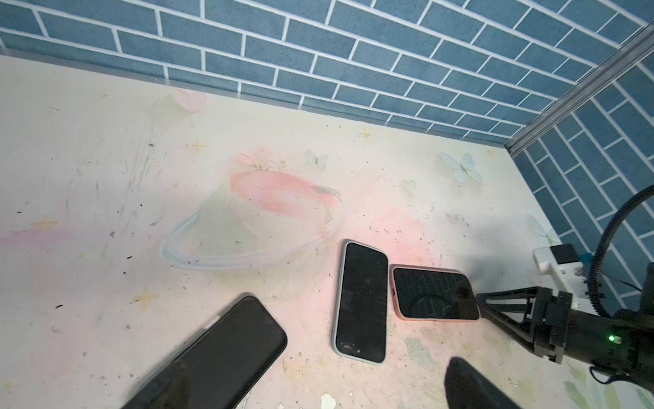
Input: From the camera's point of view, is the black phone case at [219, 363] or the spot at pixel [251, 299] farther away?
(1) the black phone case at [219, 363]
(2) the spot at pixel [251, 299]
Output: 2
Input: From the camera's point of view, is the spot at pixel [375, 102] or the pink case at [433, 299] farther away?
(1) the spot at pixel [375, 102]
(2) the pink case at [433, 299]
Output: 1
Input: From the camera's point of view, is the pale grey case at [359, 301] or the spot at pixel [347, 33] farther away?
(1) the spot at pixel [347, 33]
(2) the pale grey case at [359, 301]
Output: 1
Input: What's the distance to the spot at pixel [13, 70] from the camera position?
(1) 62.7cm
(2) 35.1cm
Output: 2
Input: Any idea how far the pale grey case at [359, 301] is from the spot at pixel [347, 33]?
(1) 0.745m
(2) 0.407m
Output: 2
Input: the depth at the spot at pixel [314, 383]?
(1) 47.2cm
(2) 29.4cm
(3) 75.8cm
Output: 2
